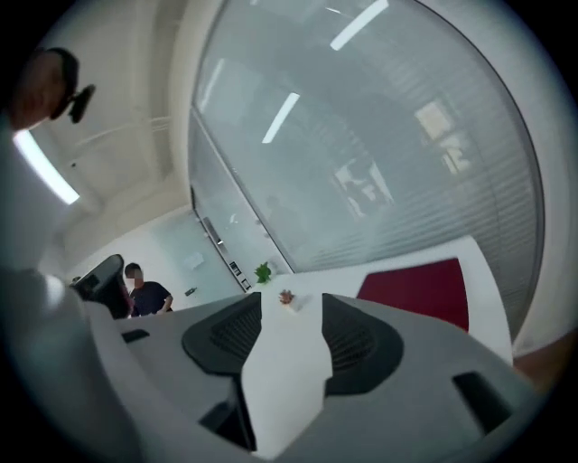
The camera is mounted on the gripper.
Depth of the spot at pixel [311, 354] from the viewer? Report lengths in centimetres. Depth: 24.8 centimetres.
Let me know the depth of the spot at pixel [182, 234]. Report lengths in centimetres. 217.7 centimetres, roughly.
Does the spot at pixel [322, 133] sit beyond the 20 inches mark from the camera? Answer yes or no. No.
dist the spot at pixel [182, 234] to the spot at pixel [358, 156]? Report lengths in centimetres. That's roughly 288.5 centimetres.
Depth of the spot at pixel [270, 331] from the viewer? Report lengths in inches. The camera is 16.0 inches from the spot at pixel [270, 331].
